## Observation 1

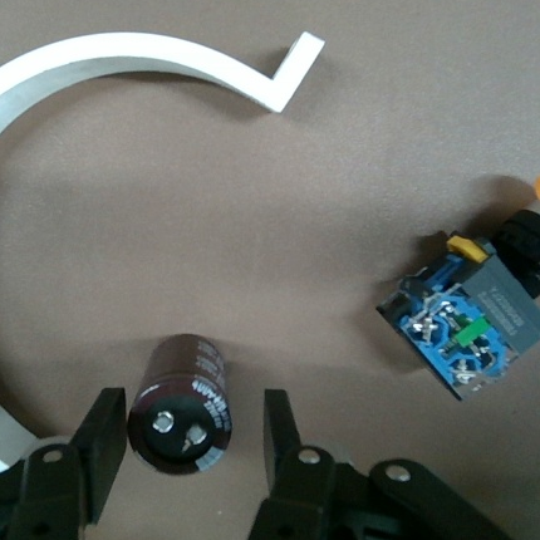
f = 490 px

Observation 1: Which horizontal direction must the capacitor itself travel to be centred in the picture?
right
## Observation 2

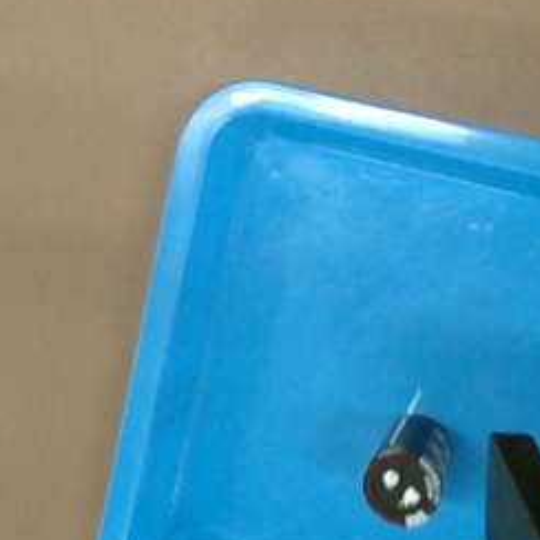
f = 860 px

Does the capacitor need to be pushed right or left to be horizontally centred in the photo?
left
